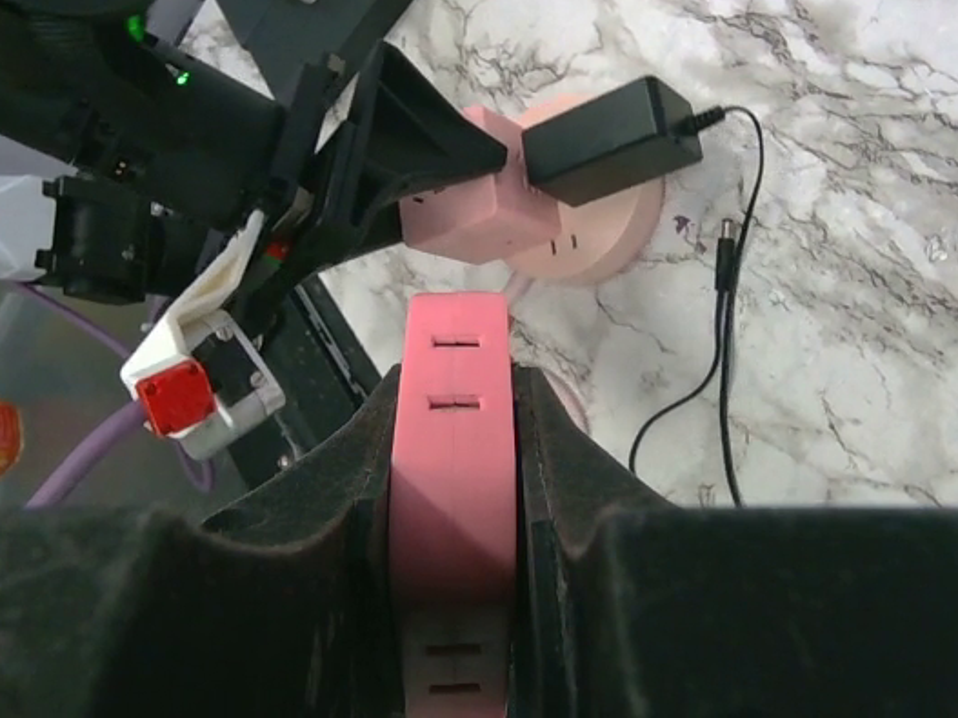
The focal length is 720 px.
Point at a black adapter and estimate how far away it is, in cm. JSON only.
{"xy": [628, 137], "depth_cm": 31.2}
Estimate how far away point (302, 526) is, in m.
0.070
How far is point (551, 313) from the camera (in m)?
0.409
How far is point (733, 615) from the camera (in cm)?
3.1
